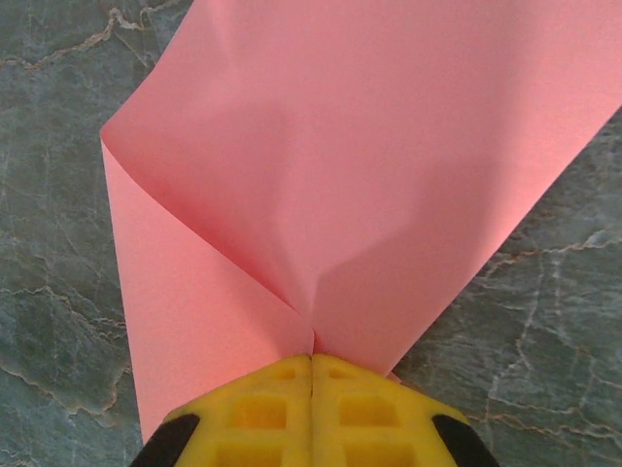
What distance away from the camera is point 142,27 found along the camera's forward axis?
0.354 ft

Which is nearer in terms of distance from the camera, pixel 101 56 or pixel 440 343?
pixel 440 343

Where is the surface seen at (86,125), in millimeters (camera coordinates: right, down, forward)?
(-72, -33, 118)

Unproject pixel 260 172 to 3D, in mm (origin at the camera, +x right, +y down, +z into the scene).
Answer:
(-13, -14, 95)

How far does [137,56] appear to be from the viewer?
0.109m

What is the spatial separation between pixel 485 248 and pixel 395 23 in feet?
0.168

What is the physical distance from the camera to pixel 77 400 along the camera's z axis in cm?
12.8

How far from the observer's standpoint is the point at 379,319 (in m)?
0.087

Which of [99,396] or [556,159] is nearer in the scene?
[556,159]

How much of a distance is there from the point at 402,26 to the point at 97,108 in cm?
9.3

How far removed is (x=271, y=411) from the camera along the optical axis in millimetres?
72

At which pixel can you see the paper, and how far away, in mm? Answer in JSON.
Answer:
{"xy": [340, 146], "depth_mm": 87}

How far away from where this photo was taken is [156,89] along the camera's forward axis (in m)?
0.106

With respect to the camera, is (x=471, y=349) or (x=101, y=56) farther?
(x=101, y=56)

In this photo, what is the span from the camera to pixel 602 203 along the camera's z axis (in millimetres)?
71

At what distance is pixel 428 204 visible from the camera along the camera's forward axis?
81 millimetres

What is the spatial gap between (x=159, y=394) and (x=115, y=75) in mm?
96

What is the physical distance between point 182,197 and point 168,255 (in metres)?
0.017
